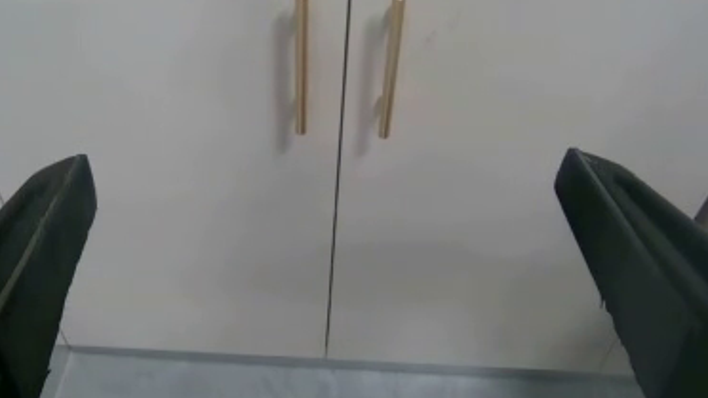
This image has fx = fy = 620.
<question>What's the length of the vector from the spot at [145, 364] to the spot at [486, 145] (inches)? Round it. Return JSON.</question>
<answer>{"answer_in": 29}</answer>
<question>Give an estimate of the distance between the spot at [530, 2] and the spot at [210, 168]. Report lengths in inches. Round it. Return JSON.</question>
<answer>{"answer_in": 15}</answer>
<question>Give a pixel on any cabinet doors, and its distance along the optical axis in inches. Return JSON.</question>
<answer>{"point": [343, 233], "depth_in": 31}</answer>
